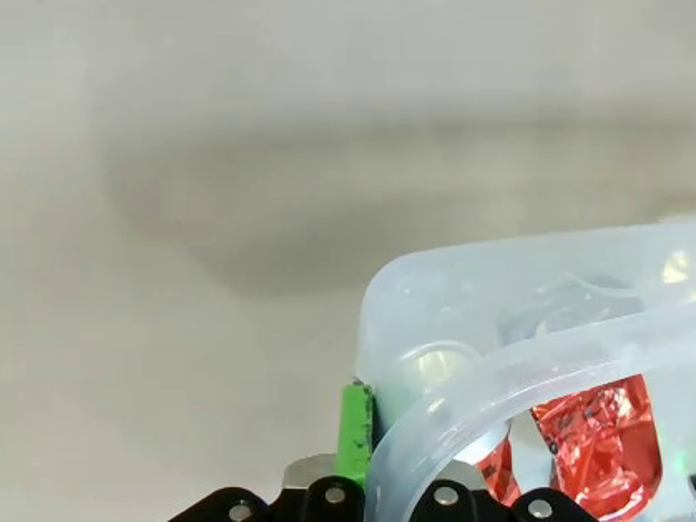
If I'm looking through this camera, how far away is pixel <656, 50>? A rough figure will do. The camera is 34 cm from pixel <656, 50>.
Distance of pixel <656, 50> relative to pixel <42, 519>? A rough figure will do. Approximately 51 cm.
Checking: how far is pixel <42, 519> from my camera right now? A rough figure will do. Looks like 35 cm.
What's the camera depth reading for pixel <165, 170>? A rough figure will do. Roughly 29 cm.
